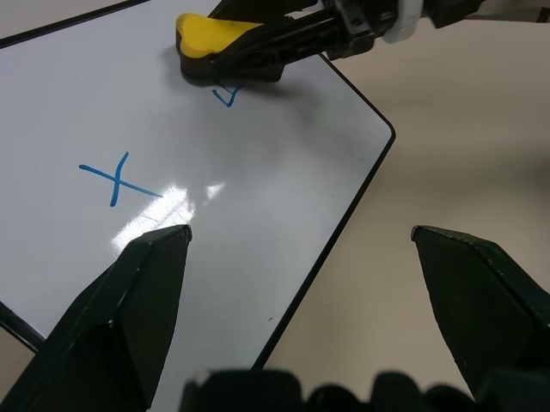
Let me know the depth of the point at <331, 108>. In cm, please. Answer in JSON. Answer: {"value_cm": 28}
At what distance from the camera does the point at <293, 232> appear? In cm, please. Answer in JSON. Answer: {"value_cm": 20}
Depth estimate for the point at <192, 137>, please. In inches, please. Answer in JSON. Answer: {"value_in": 8}
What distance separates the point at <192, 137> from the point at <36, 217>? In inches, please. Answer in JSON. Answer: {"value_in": 4}
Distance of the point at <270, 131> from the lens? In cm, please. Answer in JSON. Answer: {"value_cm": 23}
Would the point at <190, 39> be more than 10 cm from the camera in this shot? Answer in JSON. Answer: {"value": true}
